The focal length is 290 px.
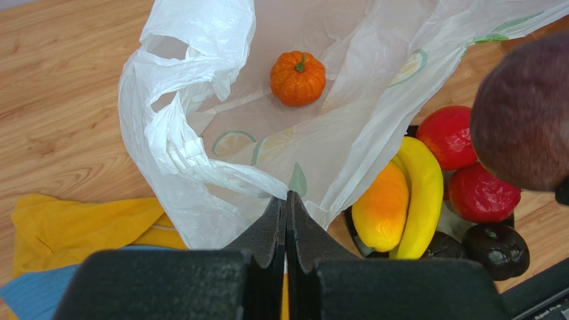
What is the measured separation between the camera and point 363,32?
0.380 metres

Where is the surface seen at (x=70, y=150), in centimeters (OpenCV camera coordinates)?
(-31.3, -1.8, 41.1)

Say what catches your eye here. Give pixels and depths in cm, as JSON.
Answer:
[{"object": "ribbed orange fruit", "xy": [298, 78], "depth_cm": 39.7}]

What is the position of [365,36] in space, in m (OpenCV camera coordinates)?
(0.101, -0.166, 0.378)

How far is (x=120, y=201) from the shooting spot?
1.244ft

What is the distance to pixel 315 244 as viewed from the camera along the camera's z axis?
0.084 m

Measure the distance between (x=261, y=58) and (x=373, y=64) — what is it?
0.568 feet

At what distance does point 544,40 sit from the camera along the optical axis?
0.341 ft

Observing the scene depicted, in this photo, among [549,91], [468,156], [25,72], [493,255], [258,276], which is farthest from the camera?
[25,72]

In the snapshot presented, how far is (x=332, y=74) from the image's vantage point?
44.5cm

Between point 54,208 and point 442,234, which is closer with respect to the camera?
point 442,234

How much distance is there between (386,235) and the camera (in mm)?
318

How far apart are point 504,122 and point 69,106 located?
527mm

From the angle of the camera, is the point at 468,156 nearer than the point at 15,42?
Yes

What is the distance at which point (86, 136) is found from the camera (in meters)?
0.417

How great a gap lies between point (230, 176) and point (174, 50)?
6.8 cm

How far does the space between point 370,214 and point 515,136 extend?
23.4cm

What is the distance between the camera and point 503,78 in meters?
0.108
